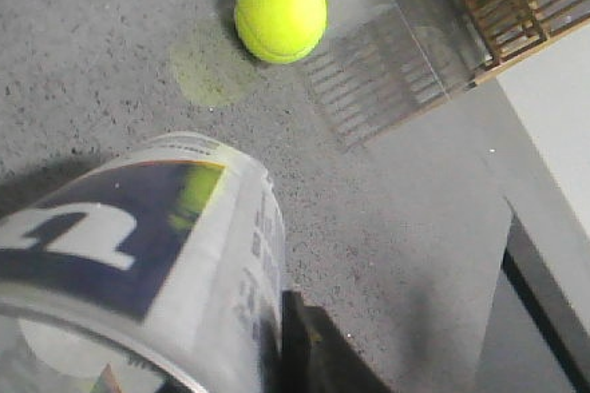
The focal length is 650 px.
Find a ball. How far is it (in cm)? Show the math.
Position in the image: (280, 11)
Endpoints: (234, 14), (325, 14)
Size in pixels = 325 - 234 = 91 px
Actual size ~ 6.5 cm
Depth = focal length * actual size / size in pixels = 650 * 6.5 / 91 = 46.4 cm
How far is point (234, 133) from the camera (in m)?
0.424
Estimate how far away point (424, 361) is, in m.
0.497
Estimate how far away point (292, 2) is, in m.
0.446
